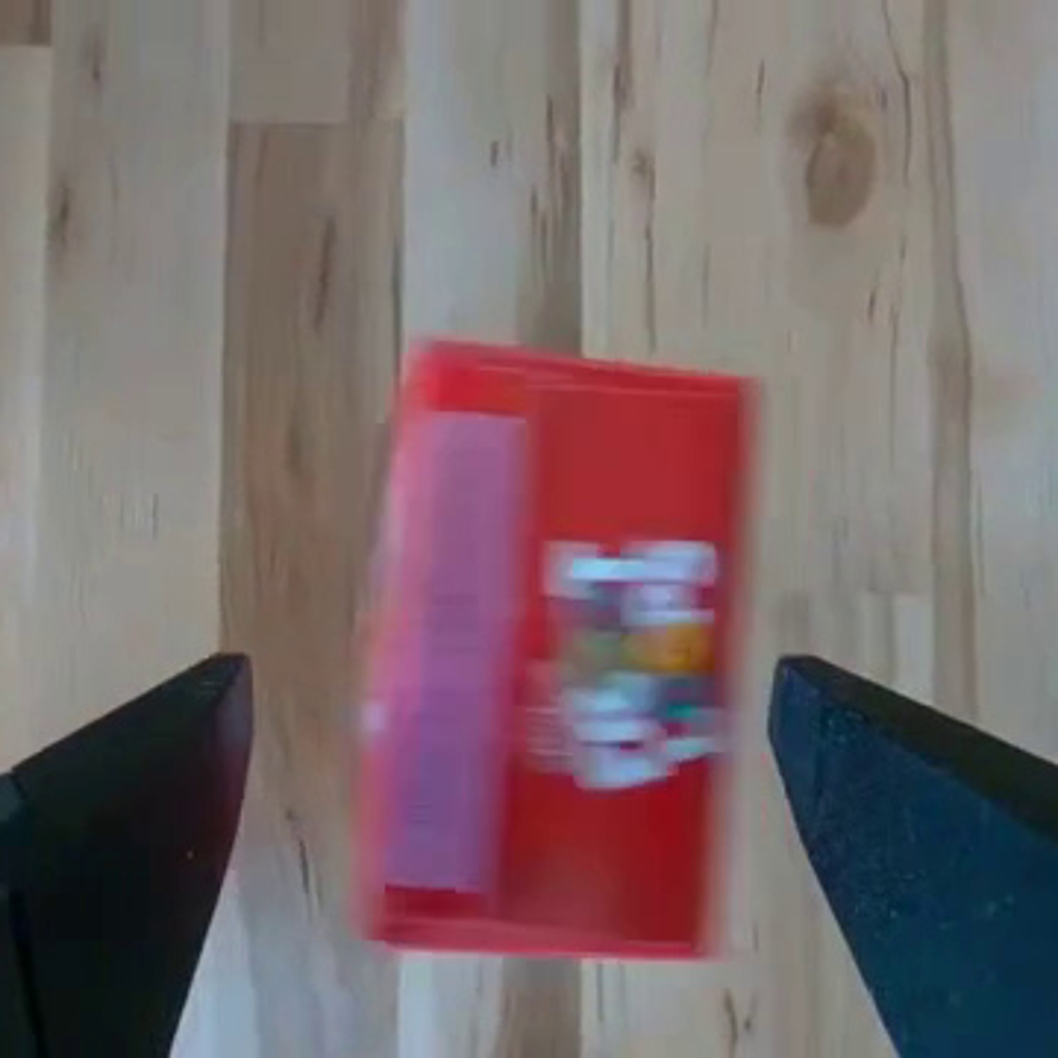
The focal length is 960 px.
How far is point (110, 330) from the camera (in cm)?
23.4
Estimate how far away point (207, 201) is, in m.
0.236
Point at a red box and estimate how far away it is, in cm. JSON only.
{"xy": [556, 648], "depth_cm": 11.0}
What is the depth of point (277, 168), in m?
0.237
